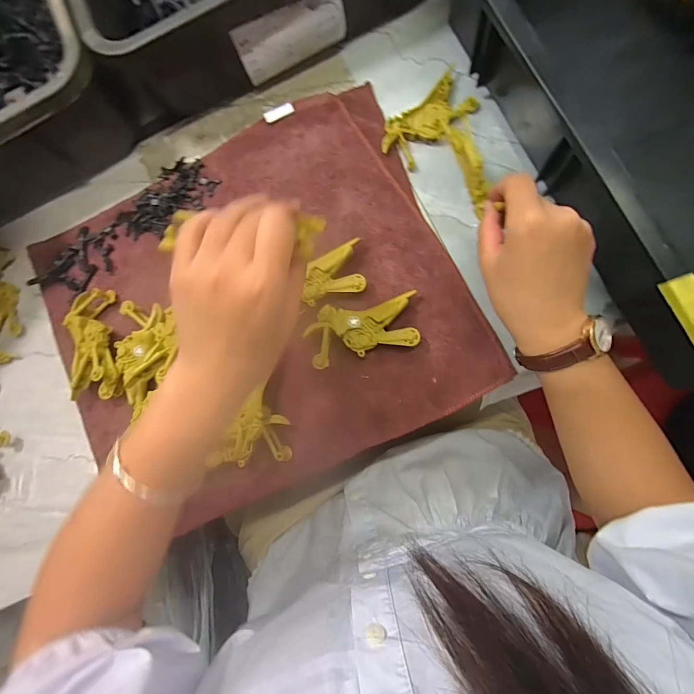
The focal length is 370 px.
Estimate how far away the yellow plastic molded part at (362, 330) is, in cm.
33.8
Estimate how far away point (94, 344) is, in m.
0.355
